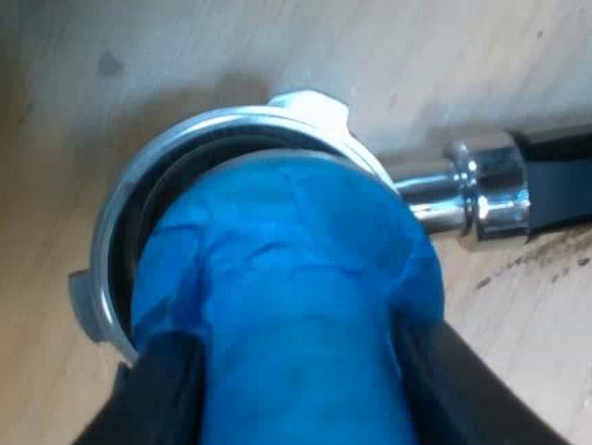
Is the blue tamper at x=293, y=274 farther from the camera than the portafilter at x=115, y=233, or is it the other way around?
portafilter
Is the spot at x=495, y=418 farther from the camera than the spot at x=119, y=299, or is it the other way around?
spot at x=119, y=299
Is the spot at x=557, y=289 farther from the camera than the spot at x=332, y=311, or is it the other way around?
spot at x=557, y=289
